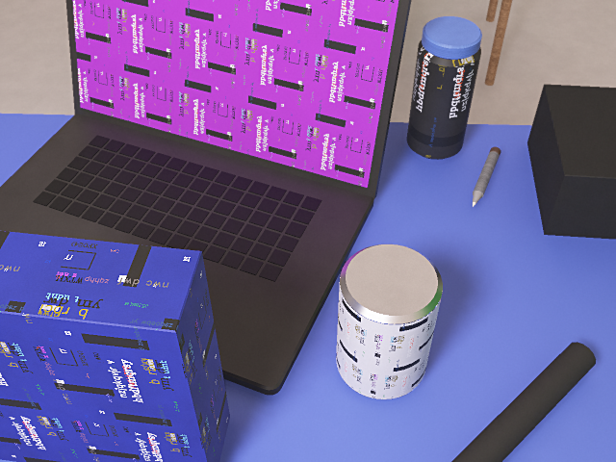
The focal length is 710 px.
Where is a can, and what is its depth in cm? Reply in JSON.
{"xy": [386, 320], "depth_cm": 48.9}
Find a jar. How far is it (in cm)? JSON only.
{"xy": [444, 87], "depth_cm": 68.9}
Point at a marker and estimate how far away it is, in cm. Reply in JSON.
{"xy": [485, 174], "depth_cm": 73.1}
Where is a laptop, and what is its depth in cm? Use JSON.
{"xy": [224, 151], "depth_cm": 75.0}
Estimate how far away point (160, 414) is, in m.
0.446
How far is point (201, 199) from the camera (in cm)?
70.5
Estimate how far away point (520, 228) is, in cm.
69.5
